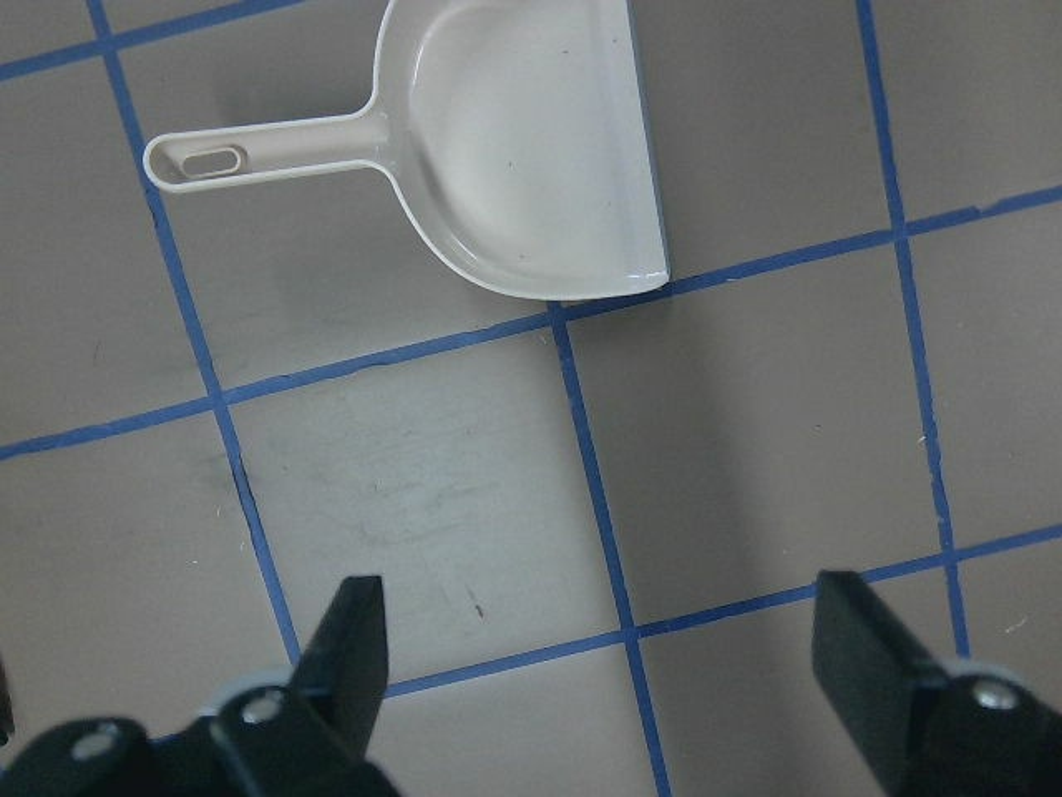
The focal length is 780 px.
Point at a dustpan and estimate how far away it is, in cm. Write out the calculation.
Location: (503, 117)
Endpoints: (146, 150), (649, 150)
Size in the image = 649 - 146 = 503 px
Real size ≈ 29.7 cm
Distance = focal length · real size / size in the image = 780 · 29.7 / 503 = 46.1 cm
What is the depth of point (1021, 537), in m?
0.56
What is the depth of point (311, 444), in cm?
53.5
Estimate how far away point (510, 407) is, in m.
0.54
